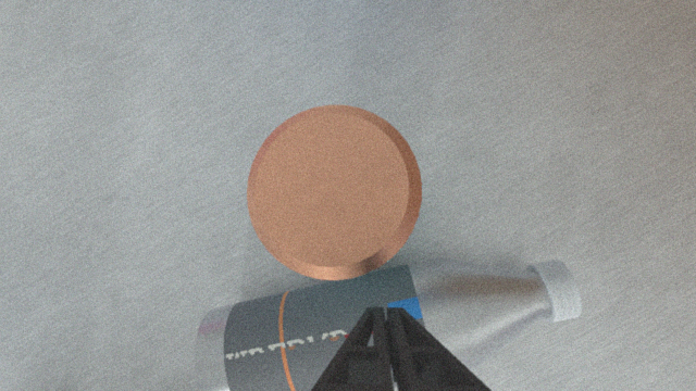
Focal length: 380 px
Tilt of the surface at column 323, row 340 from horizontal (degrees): 11
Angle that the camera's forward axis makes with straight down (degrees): 9
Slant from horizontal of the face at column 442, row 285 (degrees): 38
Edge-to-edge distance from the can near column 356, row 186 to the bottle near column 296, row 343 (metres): 0.006
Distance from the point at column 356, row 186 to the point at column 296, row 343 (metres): 0.105
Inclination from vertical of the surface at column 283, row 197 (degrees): 90
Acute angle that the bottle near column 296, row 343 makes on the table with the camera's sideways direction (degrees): 13
